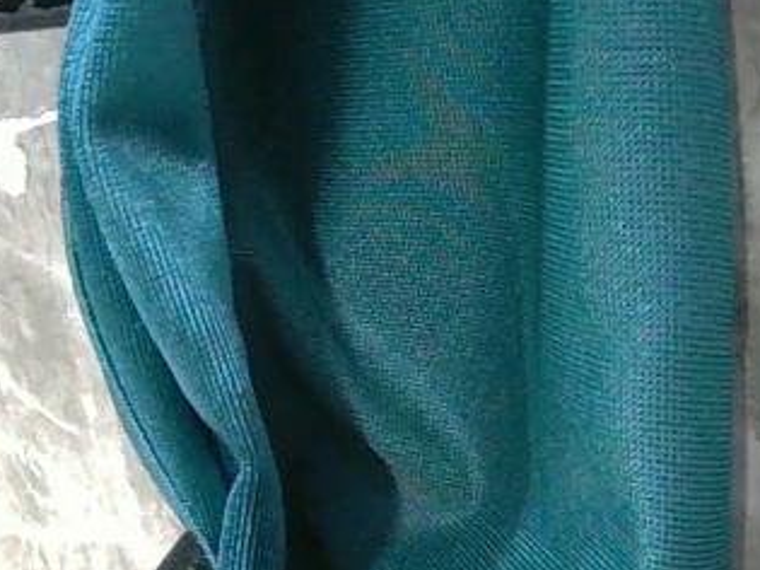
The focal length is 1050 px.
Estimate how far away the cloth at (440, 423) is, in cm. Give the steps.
Actual size ≈ 6.9 cm
Opposite edges: (130, 435), (733, 413)
Size in the image = √((733 - 130)² + (435 - 413)²) = 603 px
Distance = focal length × actual size / size in the image = 1050 × 6.9 / 603 = 12.0 cm
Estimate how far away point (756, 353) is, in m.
0.10
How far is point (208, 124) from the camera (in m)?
0.12
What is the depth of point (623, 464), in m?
0.11
